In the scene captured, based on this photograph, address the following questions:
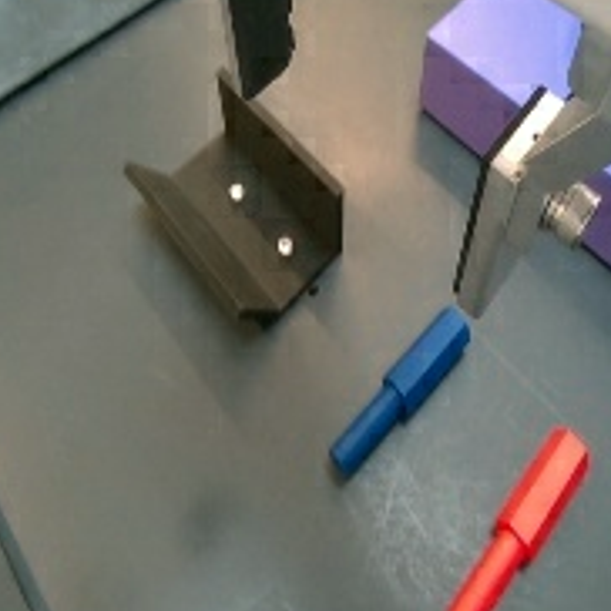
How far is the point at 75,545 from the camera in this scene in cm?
28.8

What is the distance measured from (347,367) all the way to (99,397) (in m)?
0.150

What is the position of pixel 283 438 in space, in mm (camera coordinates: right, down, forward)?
(-12, 57, 307)

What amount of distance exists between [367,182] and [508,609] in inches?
8.87

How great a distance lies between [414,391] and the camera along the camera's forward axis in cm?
29.7

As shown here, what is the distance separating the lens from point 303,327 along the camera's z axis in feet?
1.103

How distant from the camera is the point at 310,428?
0.309 metres

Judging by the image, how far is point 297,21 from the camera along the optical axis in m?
0.460

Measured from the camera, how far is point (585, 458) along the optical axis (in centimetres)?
27.7

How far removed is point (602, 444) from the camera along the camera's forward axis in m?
0.297

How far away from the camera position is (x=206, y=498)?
295 millimetres

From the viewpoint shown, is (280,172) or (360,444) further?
(280,172)

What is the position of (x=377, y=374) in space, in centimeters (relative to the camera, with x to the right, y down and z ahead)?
(4.4, 3.2, 32.1)

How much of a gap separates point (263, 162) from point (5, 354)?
189 millimetres

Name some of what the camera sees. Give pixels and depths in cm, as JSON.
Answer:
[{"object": "red peg", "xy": [518, 532], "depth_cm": 26.1}, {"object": "fixture", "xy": [240, 219], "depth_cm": 36.4}]

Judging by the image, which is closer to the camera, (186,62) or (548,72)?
(548,72)

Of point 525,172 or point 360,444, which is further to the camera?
point 360,444

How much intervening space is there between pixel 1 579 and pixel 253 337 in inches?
6.29
